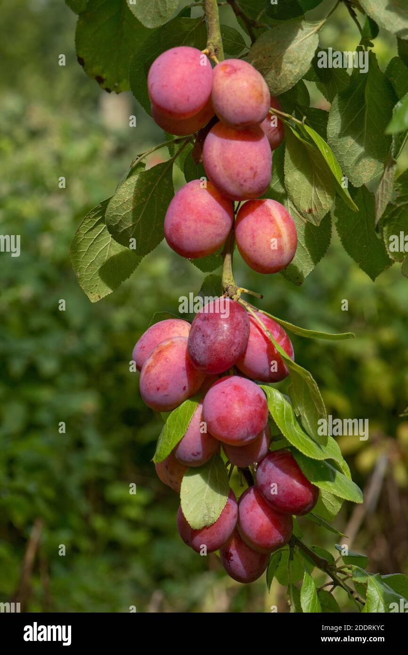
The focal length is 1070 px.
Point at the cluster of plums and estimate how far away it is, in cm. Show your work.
Pixel: (226, 425)
Edges: (199, 311), (262, 572)
Span in the image = √((262 - 199)² + (572 - 311)²) = 268 px
True span ≈ 15.8 cm
Depth = focal length × true span / span in the image = 1070 × 15.8 / 268 = 63.1 cm
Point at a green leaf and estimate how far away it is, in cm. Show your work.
Pixel: (362, 124)
Edges: (355, 185), (371, 52)
Span in the image = √((371 - 355)² + (185 - 52)²) = 134 px
True span ≈ 8.4 cm
Depth = focal length × true span / span in the image = 1070 × 8.4 / 134 = 67.1 cm
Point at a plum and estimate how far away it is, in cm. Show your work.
Pixel: (198, 220)
Edges: (184, 256), (210, 183)
Span in the image = √((210 - 184)² + (256 - 183)²) = 77 px
True span ≈ 4.5 cm
Depth = focal length × true span / span in the image = 1070 × 4.5 / 77 = 62.5 cm
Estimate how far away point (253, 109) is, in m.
0.60
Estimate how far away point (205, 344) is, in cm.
60.5
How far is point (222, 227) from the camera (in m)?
0.63
